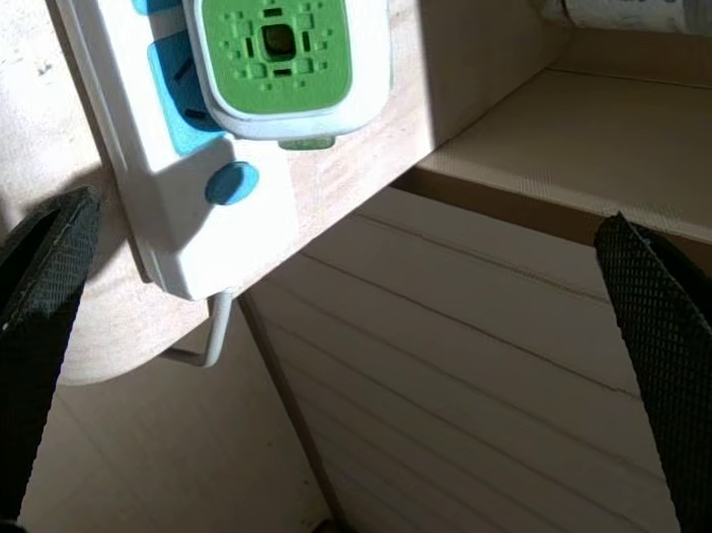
Estimate the distance that separates pixel x=225, y=180 and pixel x=304, y=187.
Options: 12.5 cm | 23.9 cm | 3.4 cm | 6.5 cm

6.5 cm

Calculate the distance from pixel x=333, y=7 to pixel x=242, y=98.
Options: 3.2 cm | 1.4 cm | 2.1 cm

3.2 cm

What's the z-distance of pixel x=559, y=9 from the camera?
Options: 16.9 cm | 4.2 cm | 8.4 cm | 34.0 cm

34.0 cm

need distance pixel x=559, y=9 to pixel x=202, y=170
Options: 5.2 cm | 23.3 cm | 2.5 cm | 11.0 cm

23.3 cm

Is it the case that pixel x=304, y=187 lies farther from the camera than pixel x=175, y=196?
Options: Yes | No

Yes

